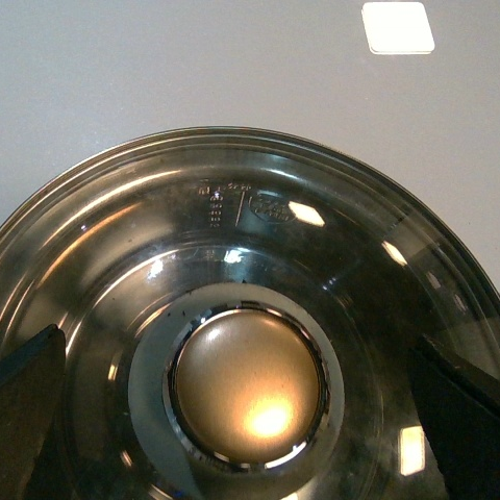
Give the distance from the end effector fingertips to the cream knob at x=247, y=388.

1.5 cm.

